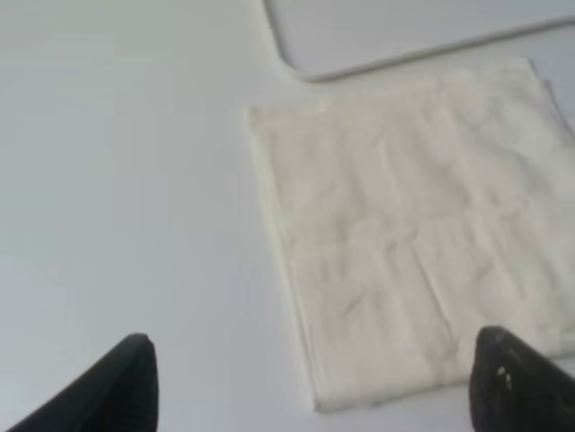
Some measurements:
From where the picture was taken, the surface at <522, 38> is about 48.2 centimetres away.
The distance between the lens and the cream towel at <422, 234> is 39.8 centimetres.
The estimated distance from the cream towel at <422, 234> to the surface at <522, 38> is 21.6 centimetres.
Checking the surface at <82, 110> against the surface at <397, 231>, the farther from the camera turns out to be the surface at <82, 110>.
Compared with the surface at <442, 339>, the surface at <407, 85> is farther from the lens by 9.6 centimetres.
